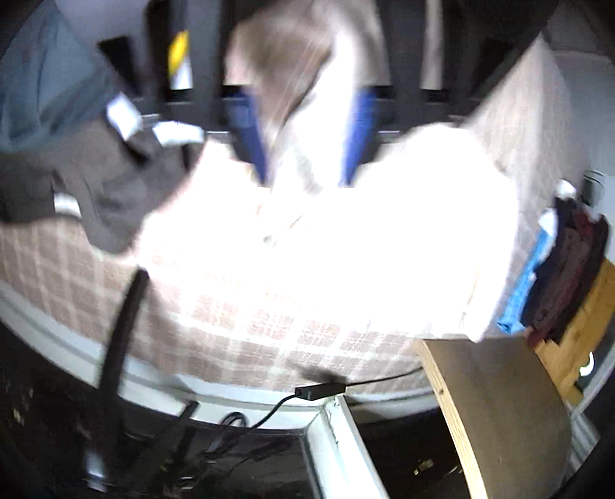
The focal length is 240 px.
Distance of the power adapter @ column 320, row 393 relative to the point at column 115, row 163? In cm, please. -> 24.6 cm
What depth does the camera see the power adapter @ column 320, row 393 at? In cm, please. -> 19.9 cm
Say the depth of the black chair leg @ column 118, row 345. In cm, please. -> 8.8 cm
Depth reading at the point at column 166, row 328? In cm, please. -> 15.3 cm
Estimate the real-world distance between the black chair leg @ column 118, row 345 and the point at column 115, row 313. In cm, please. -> 7.2 cm
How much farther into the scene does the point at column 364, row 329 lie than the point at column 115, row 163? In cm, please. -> 11.1 cm
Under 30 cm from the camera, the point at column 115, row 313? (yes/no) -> yes
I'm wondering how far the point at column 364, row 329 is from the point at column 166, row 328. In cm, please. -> 16.8 cm
